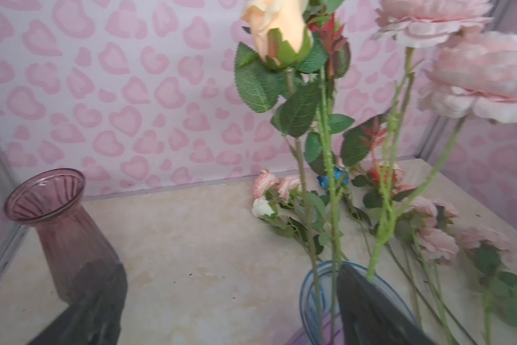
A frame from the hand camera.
Input: If the flower at pixel (493, 73) were pushed to the left in the image, would it end up nearer the photo's centre? Answer in JSON.
Output: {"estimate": "yes"}
Input: Would a robot that believes the flower at pixel (493, 73) is further right than the vase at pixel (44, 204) in this view be mistaken? Answer in JSON.
Output: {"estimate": "no"}
Input: With y measured upward from the image's bottom edge, which of the flower at pixel (493, 73) or the vase comes first when sorting by y descending? Answer in JSON.
Output: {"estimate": "the flower"}
Input: Suppose the vase gets nudged to the left in the picture; would it end up more centred? Answer in JSON.
Output: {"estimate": "no"}
